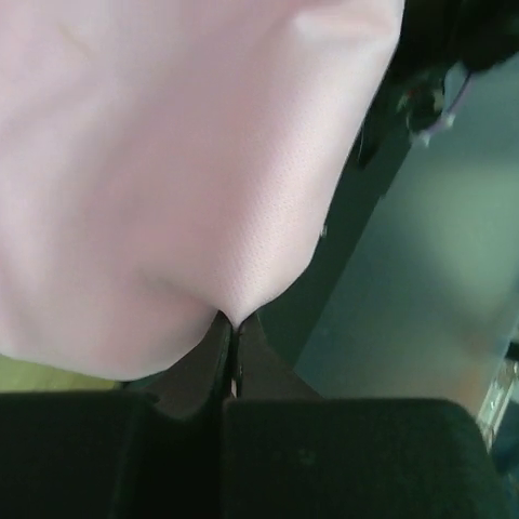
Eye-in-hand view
Prompt: What is the fingertip distance to the pink cloth at pixel (124, 162), in centimeters? Roughly is fine. Return JSON.
Response: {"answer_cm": 10}

